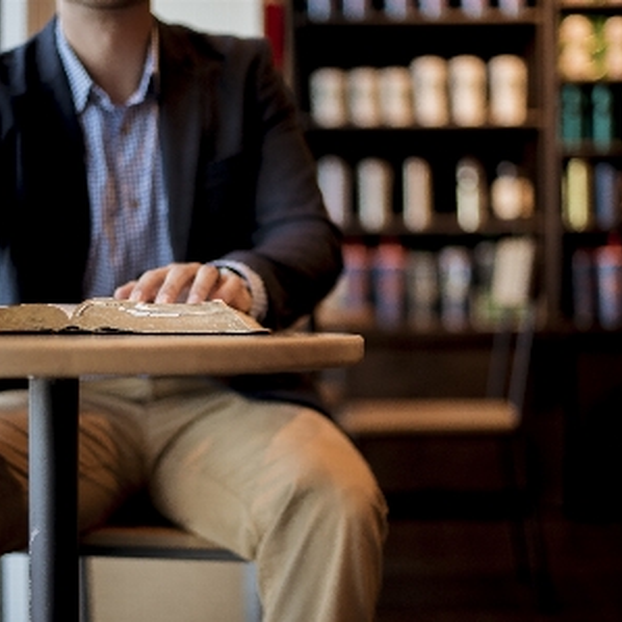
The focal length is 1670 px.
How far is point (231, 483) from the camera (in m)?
1.871
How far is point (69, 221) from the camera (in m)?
2.109
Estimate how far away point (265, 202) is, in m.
2.192
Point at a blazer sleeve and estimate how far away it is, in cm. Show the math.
Position in the image: (288, 209)
Endpoints: (265, 42), (300, 317)
Size in the image = √((300 − 265)² + (317 − 42)²) = 277 px
Real size ≈ 35.4 cm
Depth = focal length × real size / size in the image = 1670 × 35.4 / 277 = 213.4 cm
